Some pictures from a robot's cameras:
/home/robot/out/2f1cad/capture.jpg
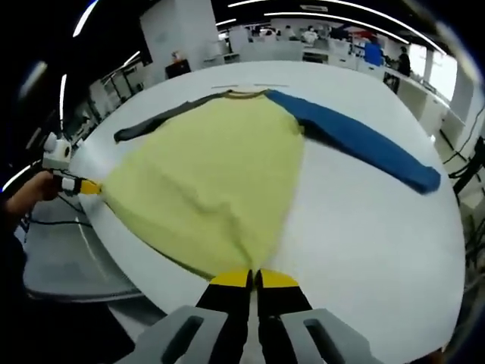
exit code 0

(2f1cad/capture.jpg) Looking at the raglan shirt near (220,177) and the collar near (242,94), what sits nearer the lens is the raglan shirt.
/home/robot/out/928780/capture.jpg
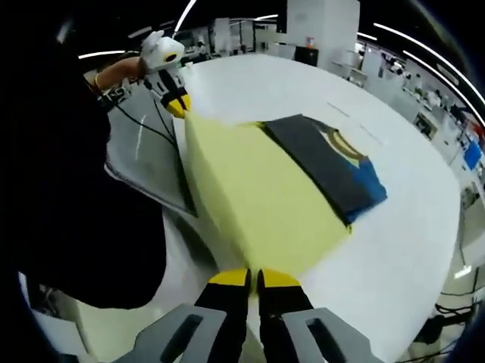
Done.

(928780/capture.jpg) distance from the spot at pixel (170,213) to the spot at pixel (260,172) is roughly 19.0 cm
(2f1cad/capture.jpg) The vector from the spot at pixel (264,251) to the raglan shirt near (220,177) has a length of 9.9 cm.
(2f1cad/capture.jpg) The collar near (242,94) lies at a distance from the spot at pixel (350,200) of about 33.5 cm.
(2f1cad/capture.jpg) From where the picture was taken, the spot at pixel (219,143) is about 23.2 cm away.
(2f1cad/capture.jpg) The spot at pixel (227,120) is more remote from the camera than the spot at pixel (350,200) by 11.5 cm.
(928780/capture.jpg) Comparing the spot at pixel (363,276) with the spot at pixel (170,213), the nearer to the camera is the spot at pixel (363,276).
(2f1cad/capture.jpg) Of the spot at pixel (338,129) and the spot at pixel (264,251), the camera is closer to the spot at pixel (264,251).
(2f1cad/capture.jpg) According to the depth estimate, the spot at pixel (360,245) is 13.1 cm from the camera.
